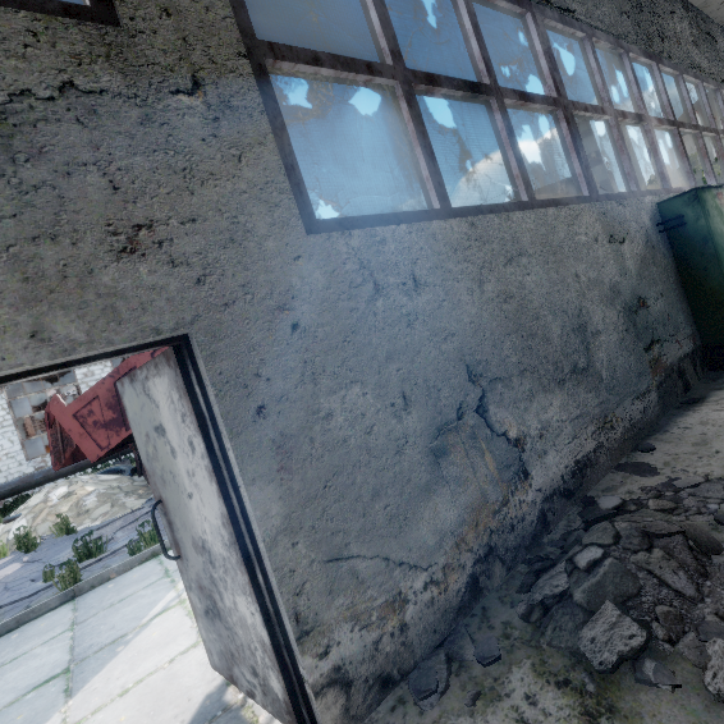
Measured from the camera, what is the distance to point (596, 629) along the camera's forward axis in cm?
209

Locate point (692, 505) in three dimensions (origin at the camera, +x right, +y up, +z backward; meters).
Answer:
(2.40, -1.04, -2.96)

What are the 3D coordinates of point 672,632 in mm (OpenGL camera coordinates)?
(1535, -1334, -2043)

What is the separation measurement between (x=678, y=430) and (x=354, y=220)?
403 cm

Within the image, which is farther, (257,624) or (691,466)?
(691,466)

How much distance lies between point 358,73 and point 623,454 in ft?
13.7

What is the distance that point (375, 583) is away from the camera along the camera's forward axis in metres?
2.36

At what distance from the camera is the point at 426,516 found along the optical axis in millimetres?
2625

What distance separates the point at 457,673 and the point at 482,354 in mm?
2000

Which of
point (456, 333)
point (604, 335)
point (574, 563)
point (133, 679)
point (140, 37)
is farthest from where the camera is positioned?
point (604, 335)

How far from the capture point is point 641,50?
6.52 metres

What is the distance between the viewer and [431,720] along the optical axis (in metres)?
2.08

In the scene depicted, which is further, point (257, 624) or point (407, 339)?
point (407, 339)

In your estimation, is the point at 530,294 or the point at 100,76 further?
the point at 530,294

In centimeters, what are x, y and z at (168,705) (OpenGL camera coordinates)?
(-135, -240, -298)

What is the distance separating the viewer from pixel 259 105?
7.89 ft

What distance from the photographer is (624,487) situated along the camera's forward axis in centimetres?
352

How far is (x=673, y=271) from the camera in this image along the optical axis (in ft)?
18.3

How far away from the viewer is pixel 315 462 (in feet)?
7.44

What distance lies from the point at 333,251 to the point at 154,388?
136 centimetres

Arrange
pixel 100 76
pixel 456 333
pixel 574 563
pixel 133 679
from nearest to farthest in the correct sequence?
1. pixel 100 76
2. pixel 574 563
3. pixel 456 333
4. pixel 133 679

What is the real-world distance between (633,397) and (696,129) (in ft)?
21.9

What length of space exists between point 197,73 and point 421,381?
224cm
